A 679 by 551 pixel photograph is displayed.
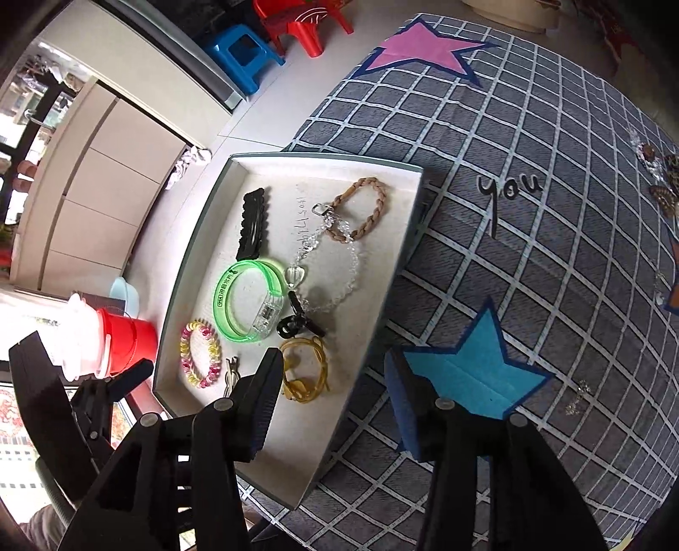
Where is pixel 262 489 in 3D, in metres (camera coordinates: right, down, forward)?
(-0.060, 0.174, 0.171)

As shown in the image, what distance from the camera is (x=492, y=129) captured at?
0.186 meters

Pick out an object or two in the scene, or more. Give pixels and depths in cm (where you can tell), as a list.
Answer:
- clear bead chain [352, 263]
- yellow hair tie [321, 373]
- cream rabbit-ear clip [231, 371]: 23.2 cm
- black snap clip [253, 225]: 24.9 cm
- green bangle [225, 293]
- red bucket [127, 339]: 91.1 cm

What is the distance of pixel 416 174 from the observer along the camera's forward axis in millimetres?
177

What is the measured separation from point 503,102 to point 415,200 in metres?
0.193

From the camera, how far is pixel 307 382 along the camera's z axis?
0.676 feet

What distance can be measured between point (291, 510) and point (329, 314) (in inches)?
6.78

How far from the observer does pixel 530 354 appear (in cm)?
15.2

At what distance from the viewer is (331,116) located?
9.89 inches

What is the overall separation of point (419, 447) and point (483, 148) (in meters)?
0.245

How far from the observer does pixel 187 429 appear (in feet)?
0.226

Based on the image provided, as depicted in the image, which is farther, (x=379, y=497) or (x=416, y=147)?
(x=416, y=147)

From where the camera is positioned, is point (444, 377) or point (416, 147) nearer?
point (444, 377)

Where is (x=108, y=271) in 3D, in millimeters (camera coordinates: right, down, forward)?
(-1379, -112, 1167)

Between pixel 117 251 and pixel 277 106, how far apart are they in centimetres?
124.8

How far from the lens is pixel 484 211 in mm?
181

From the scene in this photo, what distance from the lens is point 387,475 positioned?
0.566ft

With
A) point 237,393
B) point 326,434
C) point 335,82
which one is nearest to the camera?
point 237,393
